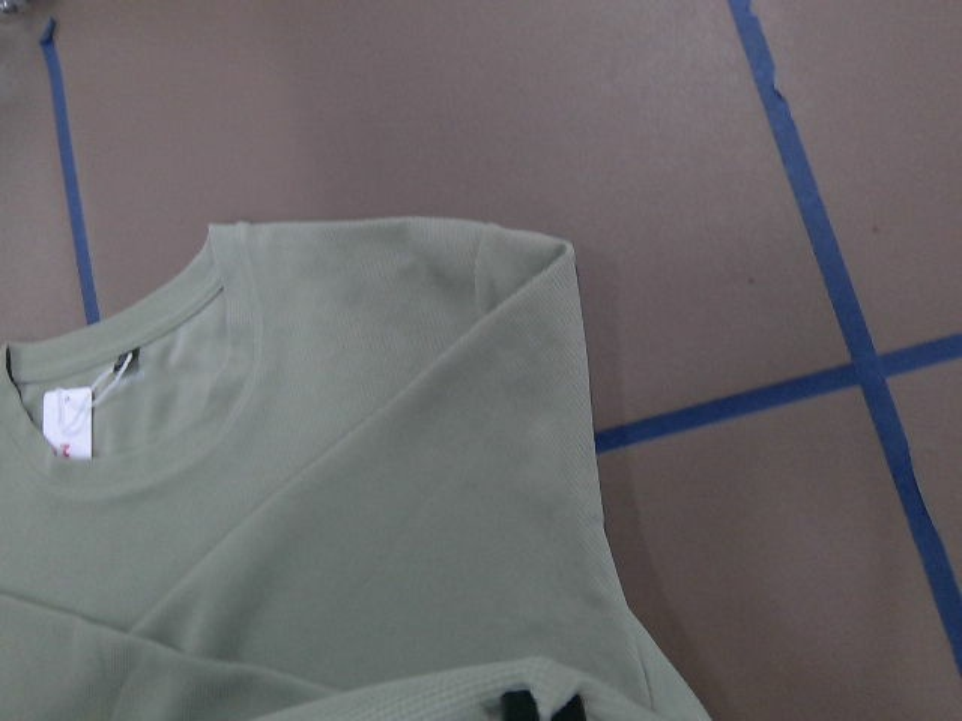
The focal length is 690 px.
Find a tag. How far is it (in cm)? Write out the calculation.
Location: (68, 413)
Edges: (67, 389), (67, 457)
Apparent size = 457 - 389 = 68 px
True size ~ 4.1 cm
Distance = focal length * true size / apparent size = 690 * 4.1 / 68 = 41.6 cm
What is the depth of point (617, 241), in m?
0.337
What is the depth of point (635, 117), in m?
0.340
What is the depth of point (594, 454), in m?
0.327
